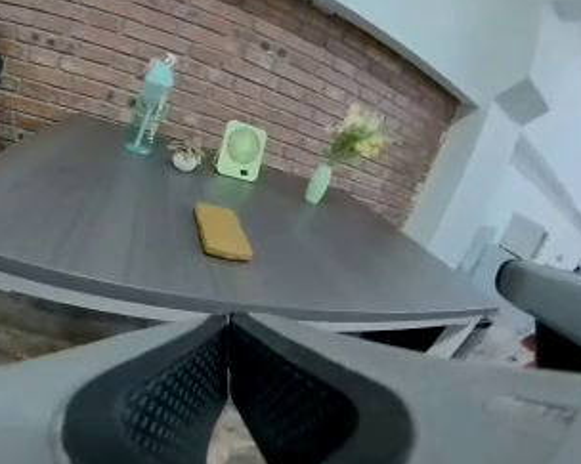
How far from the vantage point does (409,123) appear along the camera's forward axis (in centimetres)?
134.5

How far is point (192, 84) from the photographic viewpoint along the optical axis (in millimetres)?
866

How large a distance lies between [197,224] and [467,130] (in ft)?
4.957

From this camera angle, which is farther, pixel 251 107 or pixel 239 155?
pixel 251 107

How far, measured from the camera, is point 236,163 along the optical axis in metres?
0.811

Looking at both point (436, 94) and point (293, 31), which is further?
point (436, 94)

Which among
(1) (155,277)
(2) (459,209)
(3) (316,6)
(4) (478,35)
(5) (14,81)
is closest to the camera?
(1) (155,277)

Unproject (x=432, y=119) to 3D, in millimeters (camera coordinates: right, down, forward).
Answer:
(763, -555, 1397)

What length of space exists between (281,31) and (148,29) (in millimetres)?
485

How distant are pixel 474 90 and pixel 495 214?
1.059 m

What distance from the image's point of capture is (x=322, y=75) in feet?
3.431

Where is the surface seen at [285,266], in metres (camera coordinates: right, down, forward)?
(-0.007, 0.056, 0.478)

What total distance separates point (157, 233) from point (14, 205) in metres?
0.202

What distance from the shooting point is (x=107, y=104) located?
30.63 inches

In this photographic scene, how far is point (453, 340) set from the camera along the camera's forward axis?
32.61 inches

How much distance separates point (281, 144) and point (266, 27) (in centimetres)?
45.6

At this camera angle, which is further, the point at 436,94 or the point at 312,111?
the point at 436,94

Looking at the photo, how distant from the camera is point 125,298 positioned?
0.925 ft

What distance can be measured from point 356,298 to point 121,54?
970 mm

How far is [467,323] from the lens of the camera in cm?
76.9

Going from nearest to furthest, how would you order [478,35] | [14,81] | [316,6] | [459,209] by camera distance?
[14,81] → [316,6] → [478,35] → [459,209]

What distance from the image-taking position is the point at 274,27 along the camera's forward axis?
87.8 cm

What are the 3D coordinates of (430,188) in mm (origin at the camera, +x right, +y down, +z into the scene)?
(776, -218, 1545)
